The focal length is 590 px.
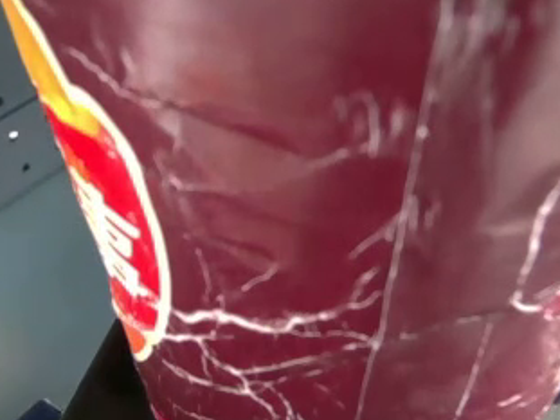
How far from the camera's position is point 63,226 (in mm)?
359

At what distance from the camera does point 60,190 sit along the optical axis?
0.372 m

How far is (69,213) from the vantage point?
14.38 inches

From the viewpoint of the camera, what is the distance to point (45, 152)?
14.20 inches

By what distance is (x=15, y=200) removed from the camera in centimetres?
35.7
